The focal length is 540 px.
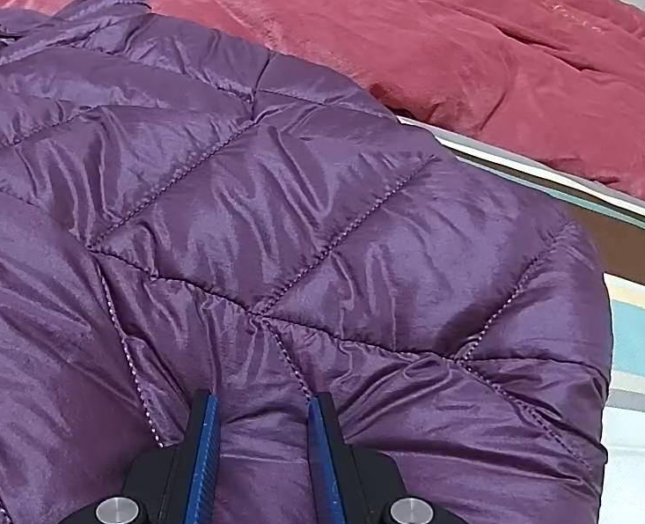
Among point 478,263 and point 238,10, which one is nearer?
point 478,263

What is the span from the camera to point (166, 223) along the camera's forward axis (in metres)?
0.138

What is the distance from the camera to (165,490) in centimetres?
8.0

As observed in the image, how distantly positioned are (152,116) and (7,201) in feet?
0.188

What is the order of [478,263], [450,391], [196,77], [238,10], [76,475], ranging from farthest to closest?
[238,10] > [196,77] > [478,263] > [450,391] > [76,475]

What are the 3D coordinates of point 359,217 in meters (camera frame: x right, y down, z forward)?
(0.010, -0.013, 0.151)

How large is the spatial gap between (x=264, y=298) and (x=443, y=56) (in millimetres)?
365

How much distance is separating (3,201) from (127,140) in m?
0.044

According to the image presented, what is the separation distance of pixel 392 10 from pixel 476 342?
1.319 ft

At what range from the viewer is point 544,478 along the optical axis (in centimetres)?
10.3

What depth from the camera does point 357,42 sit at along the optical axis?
1.306 ft

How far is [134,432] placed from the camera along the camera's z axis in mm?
103

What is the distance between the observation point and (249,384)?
4.65 inches

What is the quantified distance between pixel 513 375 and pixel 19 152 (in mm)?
157

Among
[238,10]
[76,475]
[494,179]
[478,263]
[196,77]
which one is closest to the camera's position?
[76,475]

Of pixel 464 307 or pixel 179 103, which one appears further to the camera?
pixel 179 103

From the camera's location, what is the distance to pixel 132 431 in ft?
0.337

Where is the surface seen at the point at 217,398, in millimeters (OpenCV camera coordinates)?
(-22, 30, 114)

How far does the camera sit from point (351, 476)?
0.290ft

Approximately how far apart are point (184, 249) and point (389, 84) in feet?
0.960

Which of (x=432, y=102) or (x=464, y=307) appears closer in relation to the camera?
(x=464, y=307)

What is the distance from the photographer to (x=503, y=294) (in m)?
0.140

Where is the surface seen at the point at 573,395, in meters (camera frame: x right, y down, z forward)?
(0.062, 0.032, 0.119)
